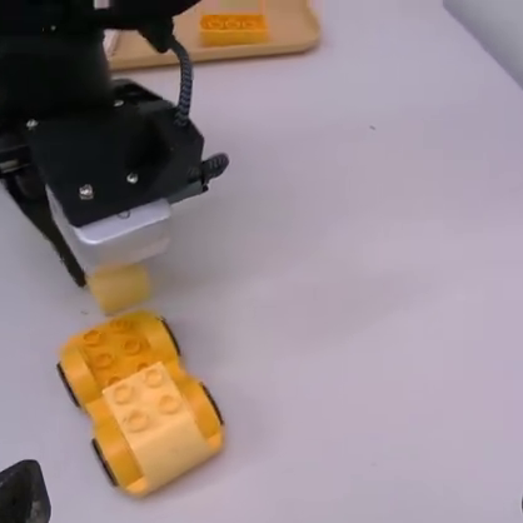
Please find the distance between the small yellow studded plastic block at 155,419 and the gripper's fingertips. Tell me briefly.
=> Around 5.8 inches to the small yellow studded plastic block at 155,419.
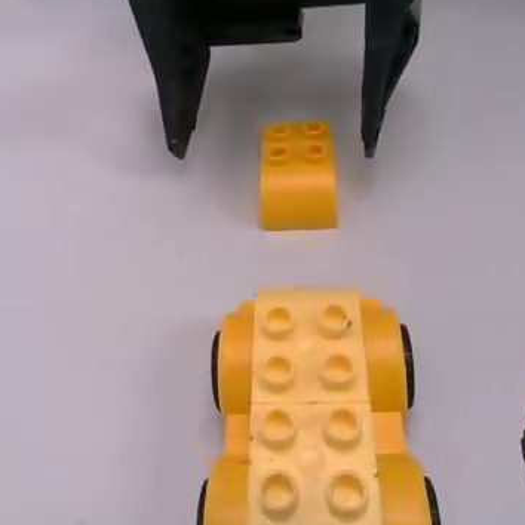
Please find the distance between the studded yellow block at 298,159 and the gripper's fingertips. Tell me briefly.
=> Around 6.3 inches to the studded yellow block at 298,159.
